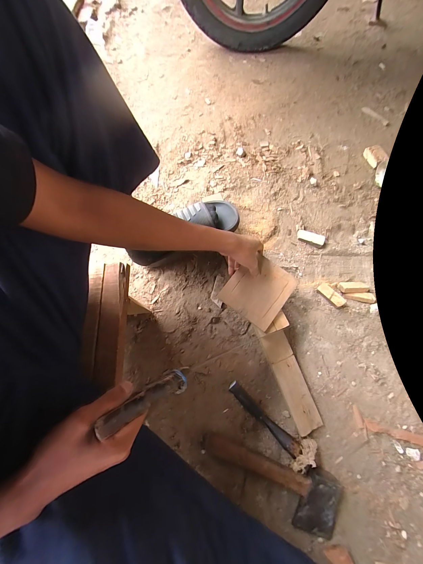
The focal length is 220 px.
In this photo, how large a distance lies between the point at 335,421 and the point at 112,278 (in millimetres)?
557

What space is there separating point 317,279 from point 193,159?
543 millimetres

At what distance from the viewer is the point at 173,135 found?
0.772 m

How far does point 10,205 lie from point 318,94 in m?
1.045

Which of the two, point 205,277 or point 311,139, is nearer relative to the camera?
point 205,277

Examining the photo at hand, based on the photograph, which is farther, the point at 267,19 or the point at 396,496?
the point at 267,19

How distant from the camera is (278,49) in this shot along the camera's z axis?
0.868 m

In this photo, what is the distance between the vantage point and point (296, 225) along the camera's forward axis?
62.8cm

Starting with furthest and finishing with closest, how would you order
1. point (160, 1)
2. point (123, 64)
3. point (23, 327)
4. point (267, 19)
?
point (160, 1) > point (123, 64) > point (267, 19) > point (23, 327)

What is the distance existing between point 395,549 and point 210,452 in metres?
0.376

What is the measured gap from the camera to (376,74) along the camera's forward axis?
819 millimetres

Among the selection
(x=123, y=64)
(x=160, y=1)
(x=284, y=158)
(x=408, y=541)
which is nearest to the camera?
(x=408, y=541)

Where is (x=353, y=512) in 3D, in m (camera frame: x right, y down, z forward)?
(0.279, 0.455, 0.443)

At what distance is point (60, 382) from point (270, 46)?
1.290m

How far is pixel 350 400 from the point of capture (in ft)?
1.643

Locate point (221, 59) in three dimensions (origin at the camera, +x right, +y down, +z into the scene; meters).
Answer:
(0.038, -0.884, 0.895)

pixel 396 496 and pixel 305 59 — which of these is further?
pixel 305 59

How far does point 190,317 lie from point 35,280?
32.5 cm

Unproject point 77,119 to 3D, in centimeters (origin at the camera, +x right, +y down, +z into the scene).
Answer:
(-15.6, -19.0, 26.2)

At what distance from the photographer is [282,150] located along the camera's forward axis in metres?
0.728

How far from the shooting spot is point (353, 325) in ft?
1.811

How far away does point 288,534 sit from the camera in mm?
434

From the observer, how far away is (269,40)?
865 millimetres
